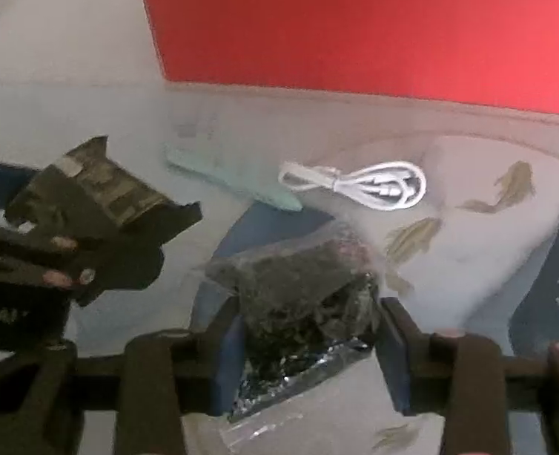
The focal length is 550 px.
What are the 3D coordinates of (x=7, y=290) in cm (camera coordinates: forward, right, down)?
(11.1, -6.0, 1.5)

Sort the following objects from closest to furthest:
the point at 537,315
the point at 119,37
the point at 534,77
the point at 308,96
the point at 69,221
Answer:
the point at 69,221
the point at 537,315
the point at 534,77
the point at 308,96
the point at 119,37

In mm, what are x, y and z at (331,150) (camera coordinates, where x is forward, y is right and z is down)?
(306, 29, -43)

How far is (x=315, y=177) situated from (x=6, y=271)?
184mm

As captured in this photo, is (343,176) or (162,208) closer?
(162,208)

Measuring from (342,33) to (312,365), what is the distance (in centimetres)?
22.6

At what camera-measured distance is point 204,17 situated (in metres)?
0.318

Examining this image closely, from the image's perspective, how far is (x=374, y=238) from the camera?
262 mm

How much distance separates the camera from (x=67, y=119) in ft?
1.169

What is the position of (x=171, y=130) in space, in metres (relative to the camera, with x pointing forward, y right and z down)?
(0.334, -0.067, -0.059)

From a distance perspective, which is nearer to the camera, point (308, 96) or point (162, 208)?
point (162, 208)

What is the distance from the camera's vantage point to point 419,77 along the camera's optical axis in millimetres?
312

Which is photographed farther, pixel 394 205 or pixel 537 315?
pixel 394 205

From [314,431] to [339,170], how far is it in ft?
0.433

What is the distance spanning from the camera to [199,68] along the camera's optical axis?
1.156 ft

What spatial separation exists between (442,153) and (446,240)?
62 mm

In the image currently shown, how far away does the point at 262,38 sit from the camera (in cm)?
32.0

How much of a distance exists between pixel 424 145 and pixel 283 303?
0.198m

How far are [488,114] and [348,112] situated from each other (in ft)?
0.282

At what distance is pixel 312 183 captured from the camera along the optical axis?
0.915 feet

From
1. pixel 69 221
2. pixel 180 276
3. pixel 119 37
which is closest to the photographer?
pixel 69 221

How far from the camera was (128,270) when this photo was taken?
171 millimetres

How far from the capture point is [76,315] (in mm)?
252
